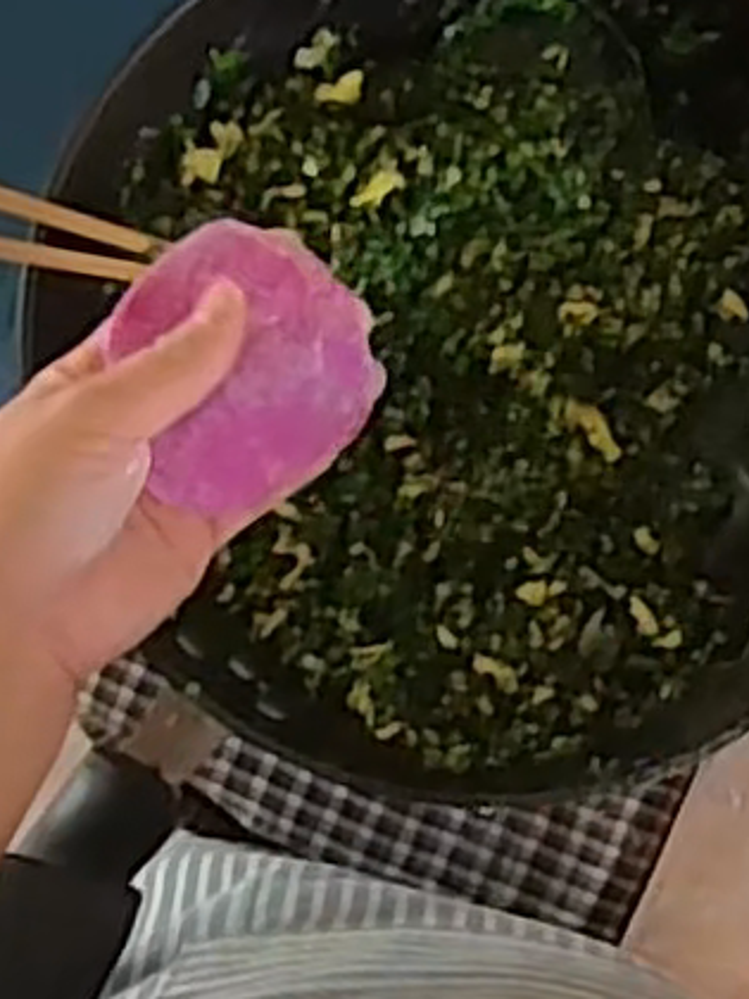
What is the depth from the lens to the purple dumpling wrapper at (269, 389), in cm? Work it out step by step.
Edges: (148, 492), (350, 289)
Actual span across the line of sight ≈ 8.9 cm
Apparent span = √((350 − 148)² + (492 − 289)²) = 286 px
Focal length ≈ 1500 px
Distance from the camera = focal length × actual span ÷ apparent span = 1500 × 8.9 ÷ 286 = 46.7 cm
